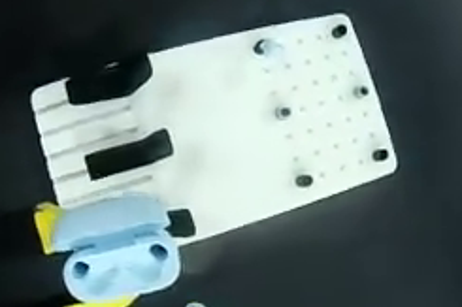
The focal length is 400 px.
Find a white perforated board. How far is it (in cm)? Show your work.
Position in the image: (215, 93)
Edge pixels: (188, 46), (240, 225)
Span in the image = √((240 - 188)² + (225 - 46)²) = 186 px
Real span ≈ 15.6 cm
Distance from the camera = focal length · real span / span in the image = 400 · 15.6 / 186 = 33.5 cm
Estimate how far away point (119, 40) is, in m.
0.319
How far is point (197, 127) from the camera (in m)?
0.322
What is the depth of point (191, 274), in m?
0.327
